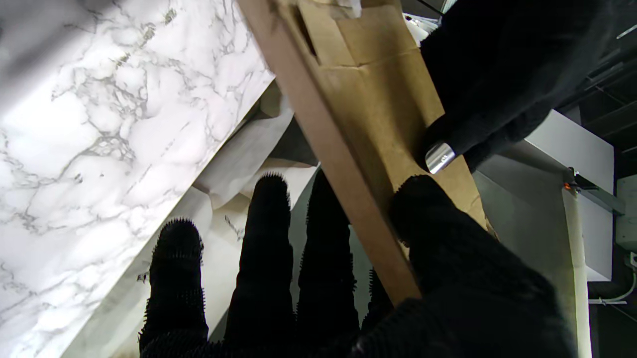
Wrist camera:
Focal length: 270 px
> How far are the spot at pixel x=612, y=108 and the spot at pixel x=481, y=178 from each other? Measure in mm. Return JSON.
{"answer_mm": 2870}
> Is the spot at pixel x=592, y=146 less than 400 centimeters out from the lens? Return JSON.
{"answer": true}
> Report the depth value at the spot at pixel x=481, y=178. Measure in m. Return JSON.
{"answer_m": 1.027}
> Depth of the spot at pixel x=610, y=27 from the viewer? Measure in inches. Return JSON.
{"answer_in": 4.8}
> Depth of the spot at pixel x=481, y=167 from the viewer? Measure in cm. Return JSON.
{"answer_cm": 104.1}
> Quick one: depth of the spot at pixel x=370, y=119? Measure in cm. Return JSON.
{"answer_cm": 12.6}
